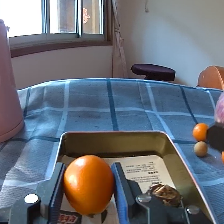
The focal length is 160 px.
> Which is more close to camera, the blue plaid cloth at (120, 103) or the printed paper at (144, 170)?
the printed paper
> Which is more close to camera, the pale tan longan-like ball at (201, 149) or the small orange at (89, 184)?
the small orange
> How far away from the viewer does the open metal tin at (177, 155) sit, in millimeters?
178 mm
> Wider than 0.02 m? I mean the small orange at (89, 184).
yep
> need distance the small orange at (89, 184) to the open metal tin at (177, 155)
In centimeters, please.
14.1 cm
